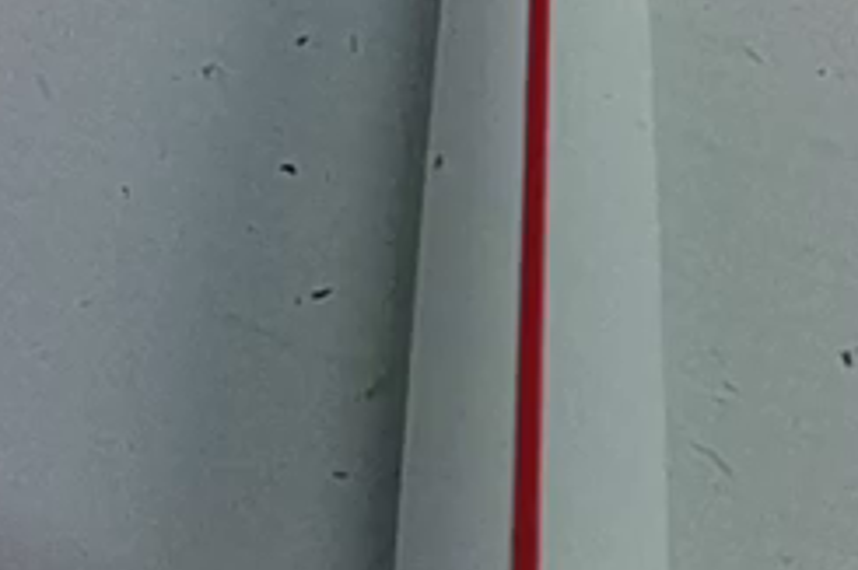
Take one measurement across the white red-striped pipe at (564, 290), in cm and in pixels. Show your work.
Actual size ≈ 2.6 cm
Opposite edges: (418, 289), (656, 292)
Size in pixels = √((656 - 418)² + (292 - 289)²) = 238 px
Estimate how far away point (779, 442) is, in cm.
12.1
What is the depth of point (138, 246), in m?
0.135
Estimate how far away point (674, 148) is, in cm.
14.1
